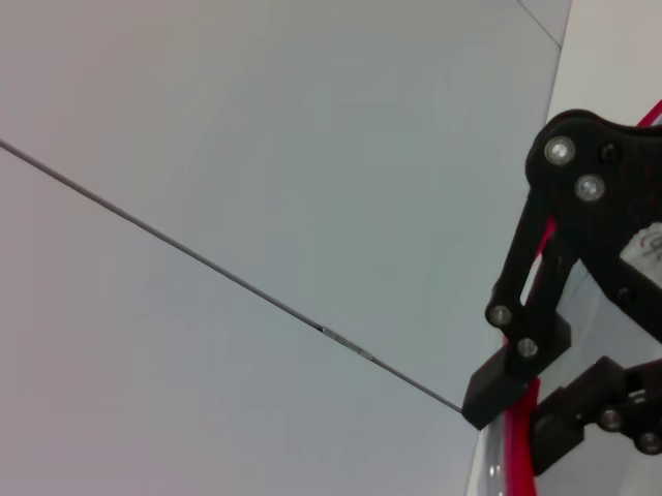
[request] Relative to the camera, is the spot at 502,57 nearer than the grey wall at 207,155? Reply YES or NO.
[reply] NO
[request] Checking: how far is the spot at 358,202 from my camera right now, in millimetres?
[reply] 446
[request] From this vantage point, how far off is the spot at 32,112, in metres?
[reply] 0.321
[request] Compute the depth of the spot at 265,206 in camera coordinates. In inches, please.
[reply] 15.7
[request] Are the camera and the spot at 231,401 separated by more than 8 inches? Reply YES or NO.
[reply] YES
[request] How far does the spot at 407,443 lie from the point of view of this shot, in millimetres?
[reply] 442
